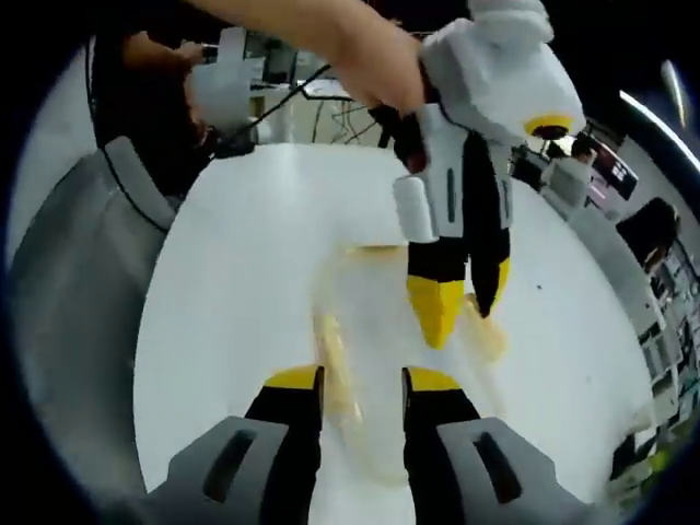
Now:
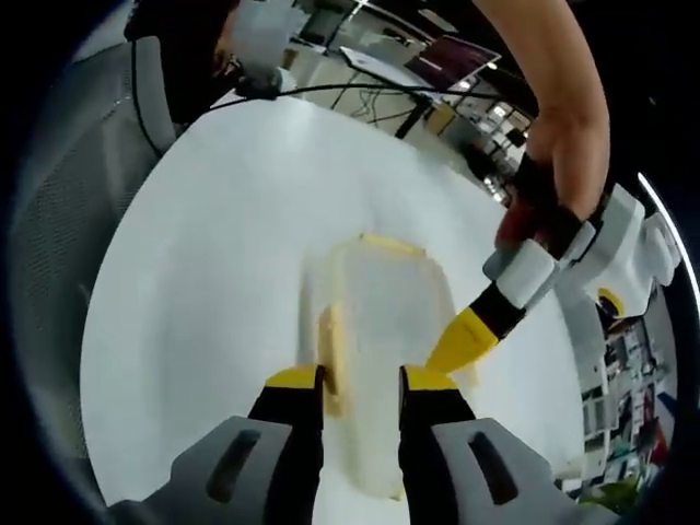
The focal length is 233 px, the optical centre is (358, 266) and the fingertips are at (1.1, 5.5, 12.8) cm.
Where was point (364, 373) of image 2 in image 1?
[370, 375]
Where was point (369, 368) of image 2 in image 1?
[373, 369]
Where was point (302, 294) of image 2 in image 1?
[314, 319]
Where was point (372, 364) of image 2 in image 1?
[375, 365]
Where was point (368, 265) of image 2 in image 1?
[360, 274]
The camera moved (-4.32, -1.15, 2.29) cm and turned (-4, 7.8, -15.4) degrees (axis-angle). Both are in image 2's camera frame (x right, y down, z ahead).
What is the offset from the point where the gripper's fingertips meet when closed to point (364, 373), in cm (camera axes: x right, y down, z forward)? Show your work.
In image 1: (370, 375)
Lens distortion: small
With the camera's turn undone = (370, 375) rotated by (4, -7.8, 15.4) degrees = (312, 352)
Disparity in x = 312 - 364 = -52 px
Pixels from centre = 312 - 358 = -46 px
Depth = (focal length · move right - pixels from centre · move ahead) / disparity = (233 · (-4.32) - (-46) · 2.29) / (-52) = (-1006.56 - (-105.34)) / (-52) = -901.22 / (-52) = 17.3 cm
Right of the camera ≈ 0.5 cm
Down from the camera ≈ 8.7 cm
From the fingertips = (right, down, depth) - fingertips = (0.5, 8.7, 17.3) - (1.1, 5.5, 12.8) = (-0.6, 3.2, 4.5) cm
Between the fingers? no
